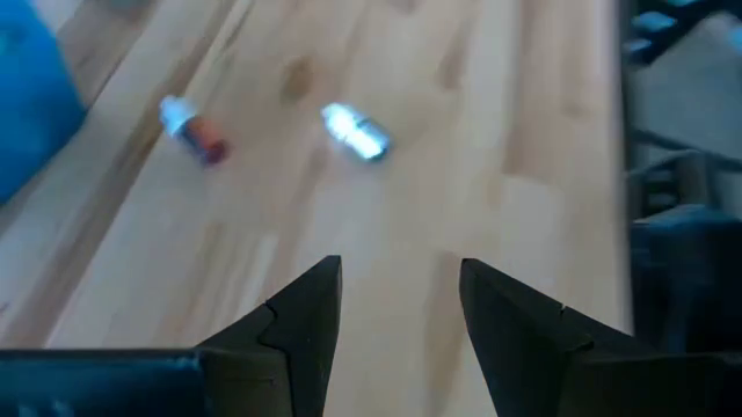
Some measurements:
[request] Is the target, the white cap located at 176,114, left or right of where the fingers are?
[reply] left
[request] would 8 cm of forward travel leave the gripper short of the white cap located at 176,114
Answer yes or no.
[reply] yes
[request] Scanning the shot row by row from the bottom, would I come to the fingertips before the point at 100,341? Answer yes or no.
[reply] no
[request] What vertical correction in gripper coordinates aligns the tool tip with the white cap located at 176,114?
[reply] up: 3.4 cm
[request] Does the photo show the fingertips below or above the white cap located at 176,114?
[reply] below
